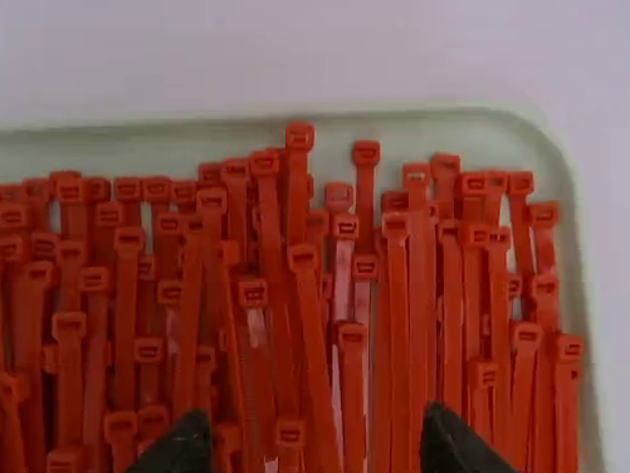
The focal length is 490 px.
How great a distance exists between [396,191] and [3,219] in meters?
0.13

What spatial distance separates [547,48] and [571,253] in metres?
0.08

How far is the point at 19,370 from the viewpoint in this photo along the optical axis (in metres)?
0.15

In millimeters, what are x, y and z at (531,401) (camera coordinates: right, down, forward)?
(73, 56, 162)

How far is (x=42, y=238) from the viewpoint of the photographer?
157mm

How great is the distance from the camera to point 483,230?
161 millimetres

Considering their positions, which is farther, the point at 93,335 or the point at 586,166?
the point at 586,166

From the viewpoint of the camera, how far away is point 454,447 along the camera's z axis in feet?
0.24

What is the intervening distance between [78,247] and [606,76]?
19.9cm

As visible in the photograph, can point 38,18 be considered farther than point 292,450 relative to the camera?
Yes

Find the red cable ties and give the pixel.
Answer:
(282, 301)

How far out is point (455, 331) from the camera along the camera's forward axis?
0.522 ft

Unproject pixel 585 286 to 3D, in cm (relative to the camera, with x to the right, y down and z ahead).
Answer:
(9.2, 1.7, 16.5)

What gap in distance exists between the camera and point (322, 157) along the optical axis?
0.562 ft

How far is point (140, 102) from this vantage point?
0.17 m

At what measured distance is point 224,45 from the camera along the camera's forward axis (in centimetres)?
18.0

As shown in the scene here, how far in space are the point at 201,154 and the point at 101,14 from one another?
0.217ft

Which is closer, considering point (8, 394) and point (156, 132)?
point (8, 394)
